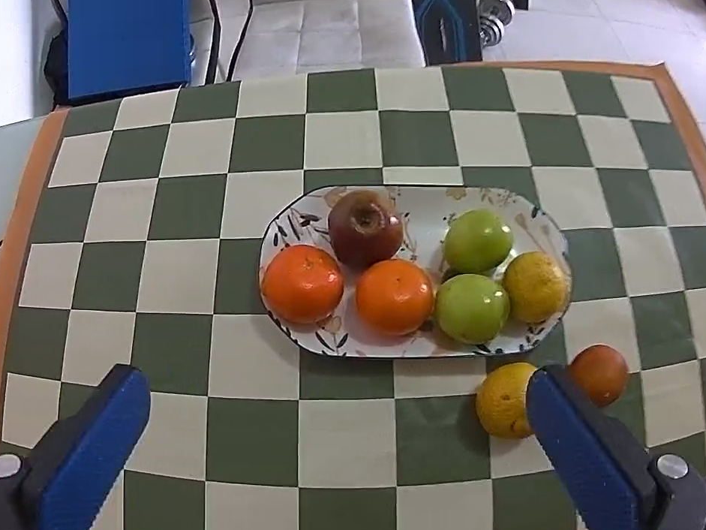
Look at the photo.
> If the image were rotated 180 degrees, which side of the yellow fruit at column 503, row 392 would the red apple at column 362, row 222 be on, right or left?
right
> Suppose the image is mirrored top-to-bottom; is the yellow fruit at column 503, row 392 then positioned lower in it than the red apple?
no
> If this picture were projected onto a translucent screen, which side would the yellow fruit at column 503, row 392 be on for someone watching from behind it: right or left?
left
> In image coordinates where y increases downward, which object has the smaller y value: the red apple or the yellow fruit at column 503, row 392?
the red apple
